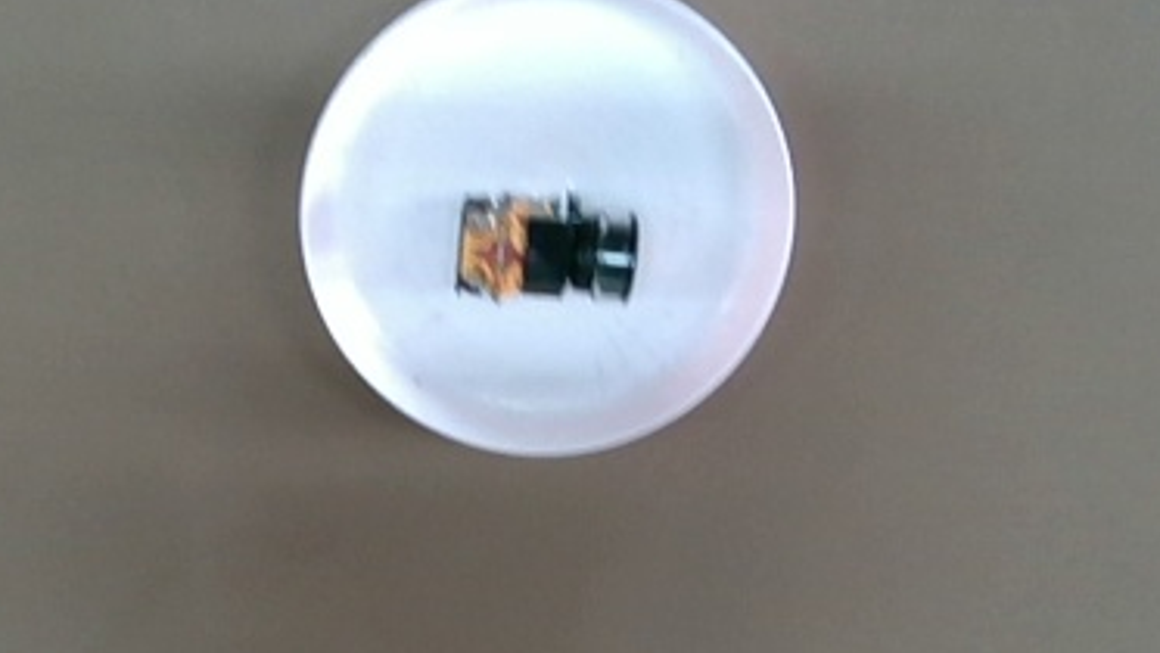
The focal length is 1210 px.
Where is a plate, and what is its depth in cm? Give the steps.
Location: (548, 85)
Edges: (303, 211), (794, 211)
Apparent span = 794 − 303 = 491 px
Real span ≈ 18.5 cm
Depth = focal length × real span ÷ apparent span = 1210 × 18.5 ÷ 491 = 45.6 cm
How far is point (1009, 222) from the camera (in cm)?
47.1
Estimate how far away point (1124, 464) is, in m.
0.511
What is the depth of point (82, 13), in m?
0.441
